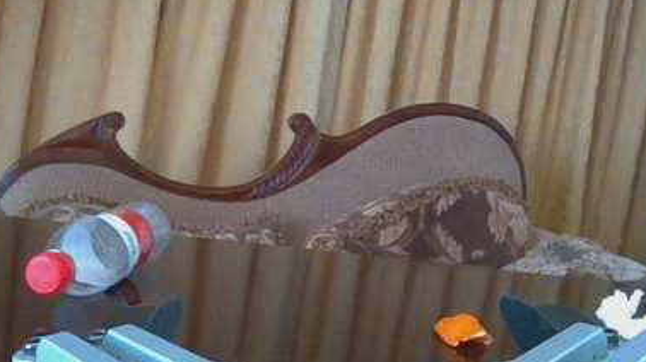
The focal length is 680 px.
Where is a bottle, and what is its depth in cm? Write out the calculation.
Pixel: (106, 246)
Opposite edges: (76, 218), (116, 282)
Size in pixels = sqrt((116 - 76)^2 + (282 - 218)^2) = 75 px
Physical size ≈ 6.7 cm
Depth = focal length * physical size / size in pixels = 680 * 6.7 / 75 = 60.7 cm
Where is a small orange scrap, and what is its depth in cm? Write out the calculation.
Pixel: (455, 330)
Opposite edges: (435, 332), (482, 327)
Size in pixels = sqrt((482 - 435)^2 + (332 - 327)^2) = 47 px
Physical size ≈ 4.3 cm
Depth = focal length * physical size / size in pixels = 680 * 4.3 / 47 = 62.2 cm
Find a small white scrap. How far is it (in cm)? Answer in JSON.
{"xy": [619, 306], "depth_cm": 73.2}
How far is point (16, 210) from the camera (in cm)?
180.4
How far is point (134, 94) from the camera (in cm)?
244.1
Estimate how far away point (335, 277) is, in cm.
75.8
